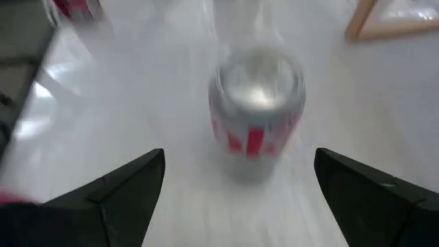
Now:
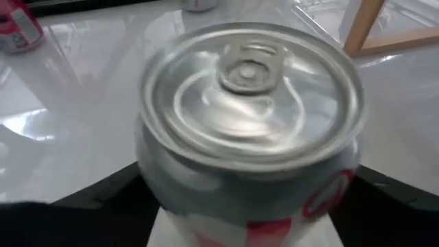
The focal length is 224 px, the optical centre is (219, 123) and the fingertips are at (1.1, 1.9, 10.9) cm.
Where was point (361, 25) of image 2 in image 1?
[359, 17]
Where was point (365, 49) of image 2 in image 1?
[362, 35]
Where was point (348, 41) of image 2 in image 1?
[348, 28]
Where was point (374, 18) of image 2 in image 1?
[368, 12]
